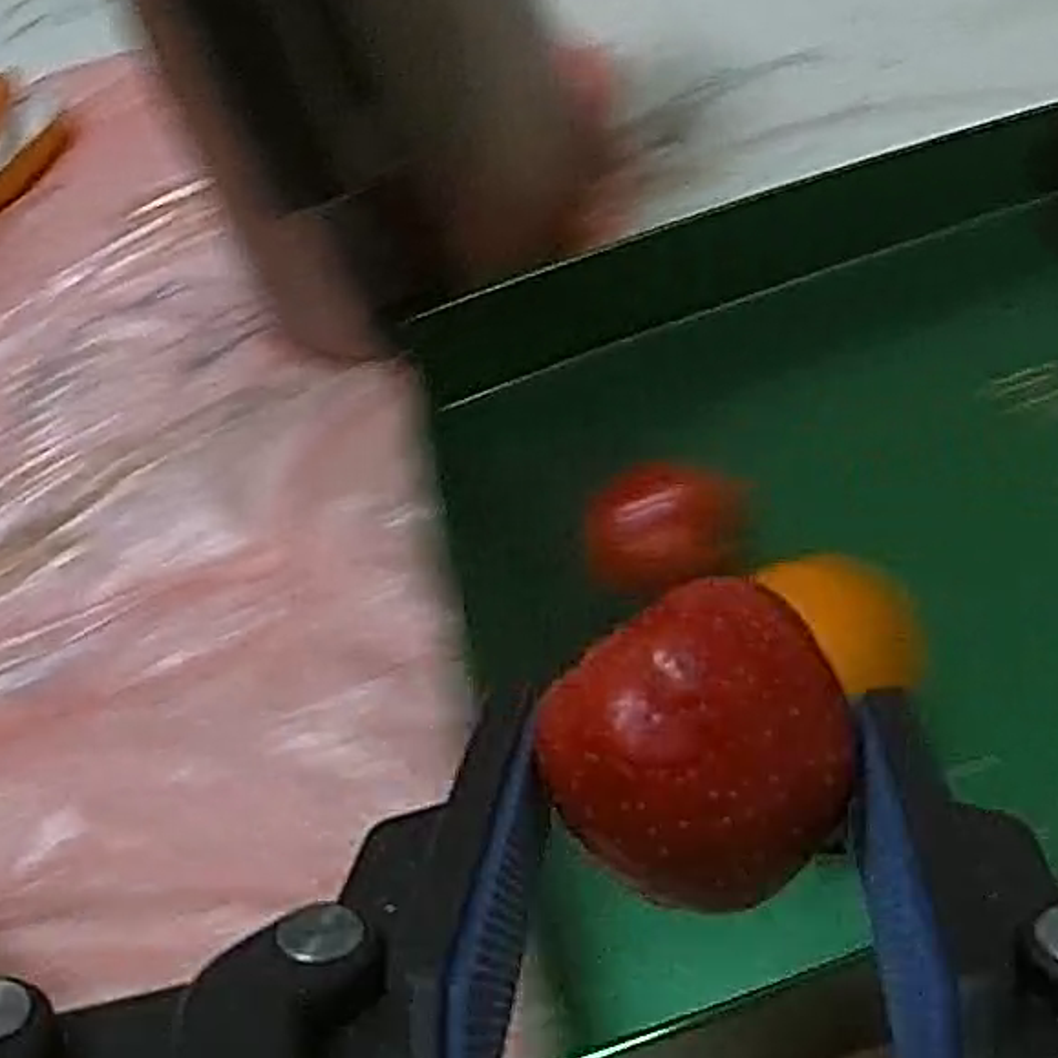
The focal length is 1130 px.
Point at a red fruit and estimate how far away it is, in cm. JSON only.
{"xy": [702, 755], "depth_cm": 9.8}
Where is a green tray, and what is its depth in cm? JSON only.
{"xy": [934, 351], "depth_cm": 29.7}
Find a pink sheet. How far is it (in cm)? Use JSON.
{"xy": [72, 633], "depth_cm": 28.3}
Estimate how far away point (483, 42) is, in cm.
33.7
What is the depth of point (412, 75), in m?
0.321
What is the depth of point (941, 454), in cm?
26.7
